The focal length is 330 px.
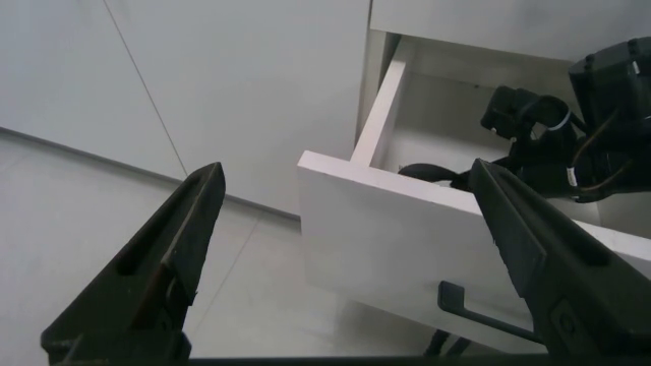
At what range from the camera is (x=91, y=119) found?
71.4 centimetres

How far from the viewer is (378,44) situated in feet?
1.298

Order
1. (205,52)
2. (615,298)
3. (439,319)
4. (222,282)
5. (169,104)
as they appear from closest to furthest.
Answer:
(615,298) → (439,319) → (205,52) → (169,104) → (222,282)

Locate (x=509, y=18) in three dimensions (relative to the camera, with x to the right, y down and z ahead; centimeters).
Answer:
(18.7, -16.8, 32.8)

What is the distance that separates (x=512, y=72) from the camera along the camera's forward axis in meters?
0.570

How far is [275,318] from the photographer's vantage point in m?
0.672

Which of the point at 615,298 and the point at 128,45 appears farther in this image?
the point at 128,45

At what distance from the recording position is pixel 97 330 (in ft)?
0.204

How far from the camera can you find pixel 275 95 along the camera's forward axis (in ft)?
1.637

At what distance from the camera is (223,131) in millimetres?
601

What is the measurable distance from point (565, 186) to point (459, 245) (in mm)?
115

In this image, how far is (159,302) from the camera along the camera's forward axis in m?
0.074

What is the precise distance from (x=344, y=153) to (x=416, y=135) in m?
0.117

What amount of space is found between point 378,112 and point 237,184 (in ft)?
1.477

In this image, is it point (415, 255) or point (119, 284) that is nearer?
point (119, 284)

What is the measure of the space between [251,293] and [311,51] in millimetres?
507

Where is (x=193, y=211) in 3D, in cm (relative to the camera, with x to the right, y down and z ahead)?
(-3.7, 0.7, 9.4)

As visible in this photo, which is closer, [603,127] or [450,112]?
[603,127]

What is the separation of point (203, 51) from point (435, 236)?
418 mm

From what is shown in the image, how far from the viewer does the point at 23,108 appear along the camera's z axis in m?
0.775

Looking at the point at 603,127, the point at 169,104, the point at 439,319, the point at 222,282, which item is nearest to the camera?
the point at 603,127

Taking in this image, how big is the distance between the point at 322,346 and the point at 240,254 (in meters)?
0.270

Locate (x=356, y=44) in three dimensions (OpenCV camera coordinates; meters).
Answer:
(0.041, -0.172, 0.400)
